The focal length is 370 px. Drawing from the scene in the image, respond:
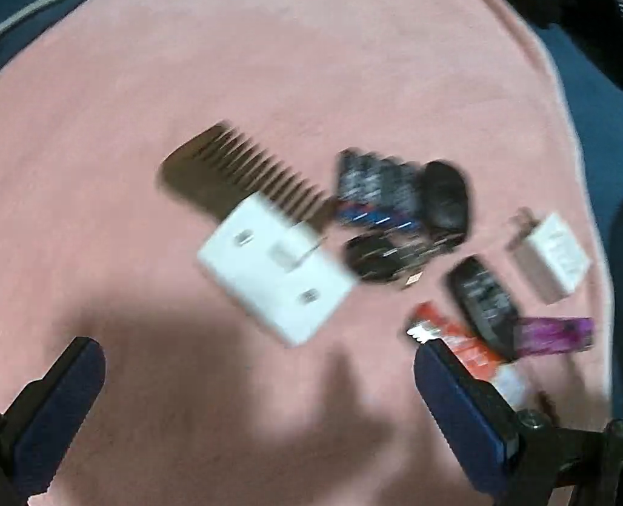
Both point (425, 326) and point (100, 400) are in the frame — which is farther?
point (425, 326)

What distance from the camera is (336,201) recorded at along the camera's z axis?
0.673 ft

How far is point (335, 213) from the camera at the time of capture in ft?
0.67

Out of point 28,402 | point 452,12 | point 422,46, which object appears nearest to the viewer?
point 28,402

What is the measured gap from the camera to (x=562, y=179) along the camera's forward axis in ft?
0.82

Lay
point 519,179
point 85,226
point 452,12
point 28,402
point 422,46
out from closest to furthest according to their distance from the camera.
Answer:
point 28,402, point 85,226, point 519,179, point 422,46, point 452,12

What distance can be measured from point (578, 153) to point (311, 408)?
11.92 inches

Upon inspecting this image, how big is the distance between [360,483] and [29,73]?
0.35 meters

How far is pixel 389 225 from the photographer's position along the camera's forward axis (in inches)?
7.97

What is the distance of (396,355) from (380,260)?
0.163 ft

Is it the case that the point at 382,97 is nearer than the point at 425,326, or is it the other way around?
the point at 425,326

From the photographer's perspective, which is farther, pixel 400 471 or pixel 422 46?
pixel 422 46

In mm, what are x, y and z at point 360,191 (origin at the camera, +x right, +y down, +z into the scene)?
(28, -34, 206)

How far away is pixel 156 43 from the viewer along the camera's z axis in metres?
0.24

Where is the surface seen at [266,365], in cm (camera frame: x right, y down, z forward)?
(-2.0, 5.3, 16.9)

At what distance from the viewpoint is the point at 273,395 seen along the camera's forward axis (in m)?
0.16

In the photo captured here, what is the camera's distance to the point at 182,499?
0.14m

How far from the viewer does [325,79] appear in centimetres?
24.5

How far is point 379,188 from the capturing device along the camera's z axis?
0.688 feet

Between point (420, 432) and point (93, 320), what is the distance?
0.17 metres

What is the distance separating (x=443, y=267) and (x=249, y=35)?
0.723ft

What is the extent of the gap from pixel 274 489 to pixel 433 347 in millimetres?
105

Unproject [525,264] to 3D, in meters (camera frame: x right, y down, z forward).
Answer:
(0.137, 0.008, 0.211)
